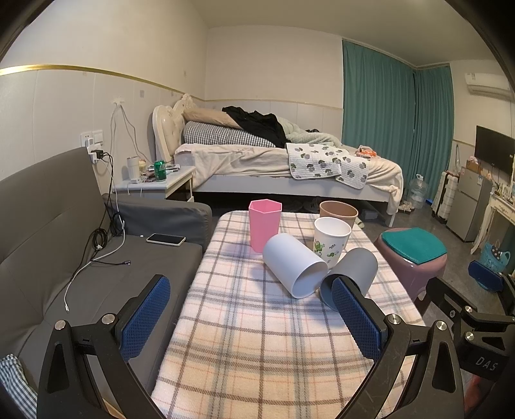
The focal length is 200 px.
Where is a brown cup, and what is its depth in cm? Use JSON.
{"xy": [337, 207], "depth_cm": 43.5}
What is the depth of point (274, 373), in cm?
18.0
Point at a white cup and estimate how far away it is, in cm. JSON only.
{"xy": [331, 231], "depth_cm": 34.4}
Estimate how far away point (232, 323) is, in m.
0.248
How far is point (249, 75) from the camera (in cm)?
232.5
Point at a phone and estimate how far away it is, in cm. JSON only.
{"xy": [161, 239], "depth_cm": 77.7}
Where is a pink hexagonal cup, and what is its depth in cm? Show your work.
Pixel: (267, 226)
Edge pixels: (249, 226), (278, 226)
Size in the image = 278 - 249 = 29 px
Physical size ~ 5.6 cm
Depth = focal length * physical size / size in the image = 200 * 5.6 / 29 = 38.6 cm
